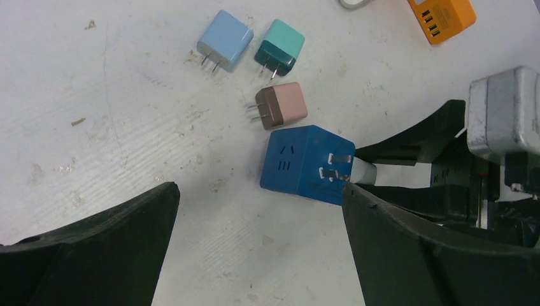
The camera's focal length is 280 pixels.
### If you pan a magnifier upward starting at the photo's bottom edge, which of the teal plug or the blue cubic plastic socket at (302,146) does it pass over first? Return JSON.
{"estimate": "the blue cubic plastic socket"}

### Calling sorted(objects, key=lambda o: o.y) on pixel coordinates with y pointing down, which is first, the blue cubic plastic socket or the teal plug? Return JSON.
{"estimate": "the teal plug"}

